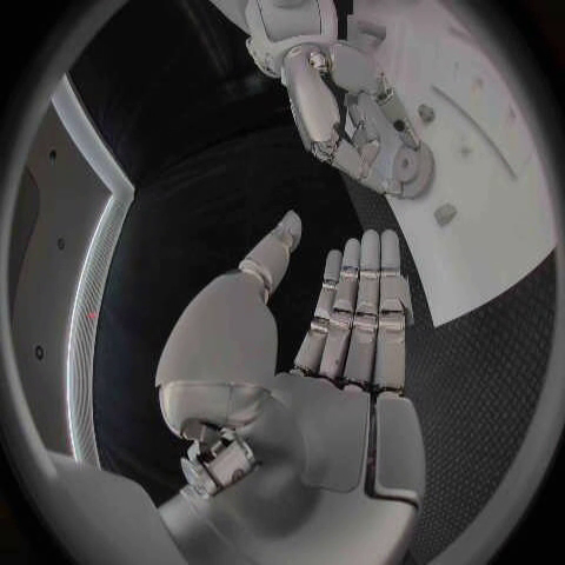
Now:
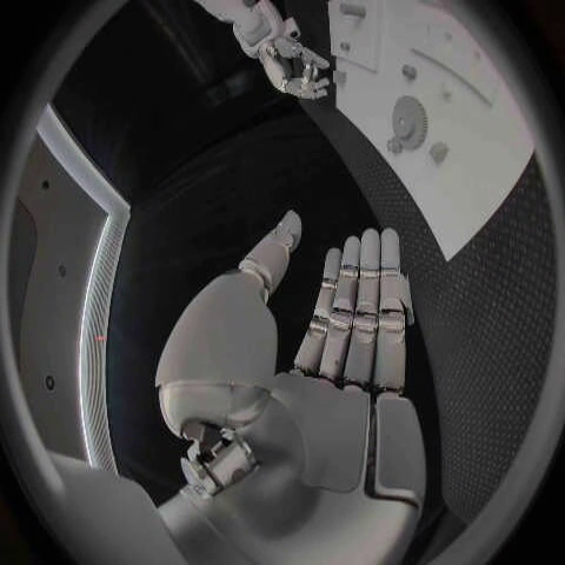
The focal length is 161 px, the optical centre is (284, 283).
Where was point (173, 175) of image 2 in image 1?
[180, 165]
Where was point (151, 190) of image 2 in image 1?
[157, 175]
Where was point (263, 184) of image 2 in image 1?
[266, 190]
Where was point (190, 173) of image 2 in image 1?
[196, 165]
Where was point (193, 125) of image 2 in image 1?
[205, 117]
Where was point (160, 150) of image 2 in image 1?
[170, 137]
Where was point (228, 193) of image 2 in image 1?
[231, 193]
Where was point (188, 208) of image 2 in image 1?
[191, 202]
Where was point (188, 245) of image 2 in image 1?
[187, 239]
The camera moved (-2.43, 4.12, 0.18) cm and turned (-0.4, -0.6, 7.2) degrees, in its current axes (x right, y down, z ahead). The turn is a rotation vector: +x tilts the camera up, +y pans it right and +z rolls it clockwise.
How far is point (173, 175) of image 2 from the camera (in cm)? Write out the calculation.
Match in image 1: (180, 165)
Lens distortion: too large to triangulate
Estimated depth ≈ 117.0 cm
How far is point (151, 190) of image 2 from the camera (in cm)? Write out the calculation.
Match in image 1: (157, 175)
Lens distortion: too large to triangulate
Estimated depth ≈ 120.0 cm
